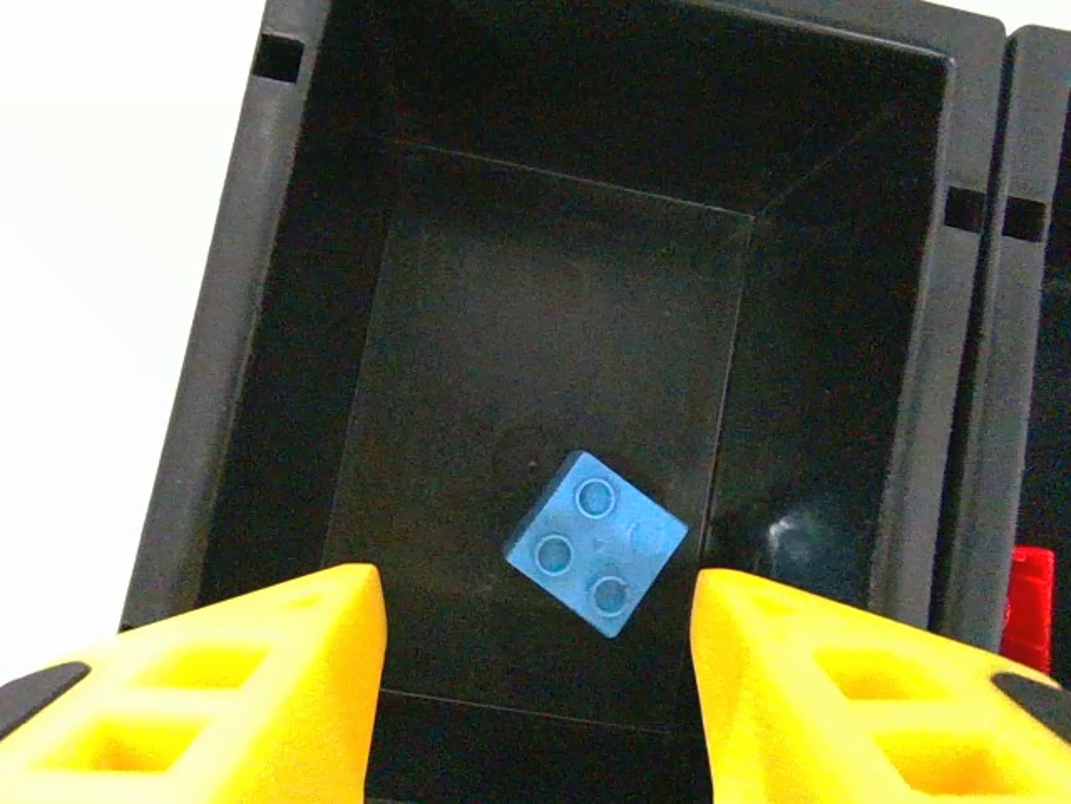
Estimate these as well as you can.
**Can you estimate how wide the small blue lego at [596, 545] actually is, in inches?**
approximately 1.3 inches

